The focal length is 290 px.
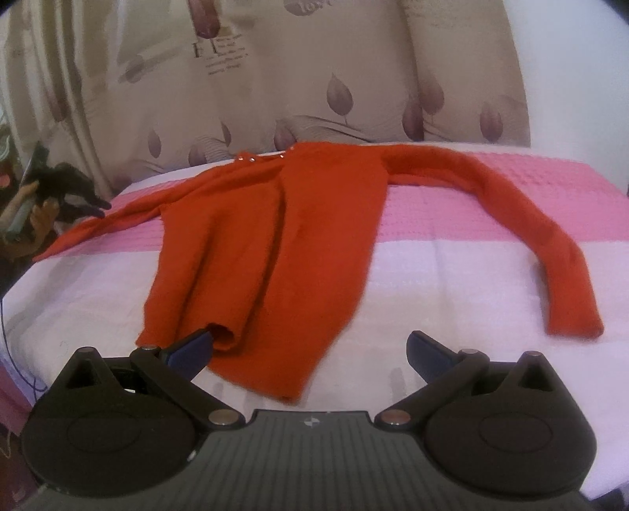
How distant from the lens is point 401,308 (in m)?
0.23

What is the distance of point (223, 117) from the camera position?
57.7 cm

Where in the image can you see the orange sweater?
(271, 243)

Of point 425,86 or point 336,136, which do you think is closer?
point 425,86

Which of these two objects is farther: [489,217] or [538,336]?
[489,217]

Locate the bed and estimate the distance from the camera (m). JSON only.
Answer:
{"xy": [451, 298], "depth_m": 0.223}

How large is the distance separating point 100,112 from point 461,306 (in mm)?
934

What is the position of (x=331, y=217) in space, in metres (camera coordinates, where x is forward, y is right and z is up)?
(0.299, 0.017, 0.047)

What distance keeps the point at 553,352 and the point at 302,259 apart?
222 millimetres

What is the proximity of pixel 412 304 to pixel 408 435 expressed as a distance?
0.612ft

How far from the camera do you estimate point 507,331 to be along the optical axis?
7.31 inches

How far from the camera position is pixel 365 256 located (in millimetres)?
266

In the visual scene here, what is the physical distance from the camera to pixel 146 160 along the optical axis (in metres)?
0.68

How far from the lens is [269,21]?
424 millimetres

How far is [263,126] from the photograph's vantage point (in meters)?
0.58

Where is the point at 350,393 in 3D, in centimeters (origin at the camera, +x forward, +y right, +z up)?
(17.7, 2.3, -8.4)

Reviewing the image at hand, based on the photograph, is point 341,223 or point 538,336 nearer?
point 538,336

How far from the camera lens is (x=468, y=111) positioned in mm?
428
